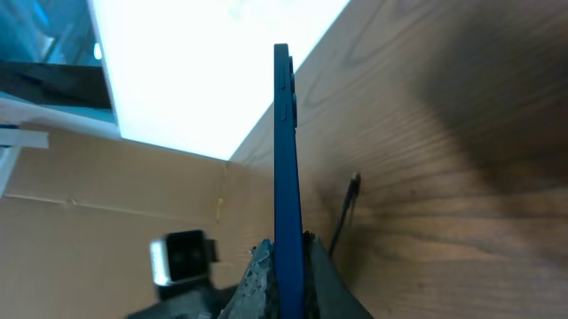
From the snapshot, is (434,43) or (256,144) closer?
(434,43)

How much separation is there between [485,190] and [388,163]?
91 millimetres

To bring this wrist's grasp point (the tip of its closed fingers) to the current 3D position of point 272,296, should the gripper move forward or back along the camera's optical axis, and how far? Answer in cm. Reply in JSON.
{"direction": "back", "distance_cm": 2.3}

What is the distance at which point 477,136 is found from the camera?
186 mm

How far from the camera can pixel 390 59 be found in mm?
287

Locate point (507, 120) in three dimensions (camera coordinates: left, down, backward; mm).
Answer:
(-135, -22, -170)

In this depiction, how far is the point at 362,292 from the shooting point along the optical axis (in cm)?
25.3

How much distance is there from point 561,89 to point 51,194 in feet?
3.41

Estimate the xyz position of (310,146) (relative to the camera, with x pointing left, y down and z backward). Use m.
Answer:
(-0.042, -0.017, -0.420)

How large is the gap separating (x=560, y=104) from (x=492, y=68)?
50 mm

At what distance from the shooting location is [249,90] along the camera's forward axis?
0.61m

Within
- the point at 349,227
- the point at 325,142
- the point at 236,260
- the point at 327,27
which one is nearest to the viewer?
the point at 349,227

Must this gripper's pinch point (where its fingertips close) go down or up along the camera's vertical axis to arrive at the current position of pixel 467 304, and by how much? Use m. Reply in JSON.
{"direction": "down", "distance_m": 0.052}

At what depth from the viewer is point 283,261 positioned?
0.08m

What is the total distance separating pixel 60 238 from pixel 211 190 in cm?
42.9

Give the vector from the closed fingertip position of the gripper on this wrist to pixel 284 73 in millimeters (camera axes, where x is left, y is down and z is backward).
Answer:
(-2, -73, -35)

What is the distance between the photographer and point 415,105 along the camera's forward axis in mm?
241

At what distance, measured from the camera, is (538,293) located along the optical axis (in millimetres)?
140

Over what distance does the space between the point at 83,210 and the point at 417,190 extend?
90.8cm

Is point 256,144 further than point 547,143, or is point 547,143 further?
point 256,144

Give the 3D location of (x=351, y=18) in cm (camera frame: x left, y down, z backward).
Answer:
(-9.3, -18.7, -38.2)

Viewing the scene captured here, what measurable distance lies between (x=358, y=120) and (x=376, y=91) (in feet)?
0.12

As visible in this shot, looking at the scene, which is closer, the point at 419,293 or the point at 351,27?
the point at 419,293

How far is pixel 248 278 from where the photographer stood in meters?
0.07

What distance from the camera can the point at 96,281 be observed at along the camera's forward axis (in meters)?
0.77

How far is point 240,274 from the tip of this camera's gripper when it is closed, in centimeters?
54.3

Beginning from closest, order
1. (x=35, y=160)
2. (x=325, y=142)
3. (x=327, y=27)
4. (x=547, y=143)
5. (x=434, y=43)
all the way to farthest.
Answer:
(x=547, y=143), (x=434, y=43), (x=325, y=142), (x=327, y=27), (x=35, y=160)
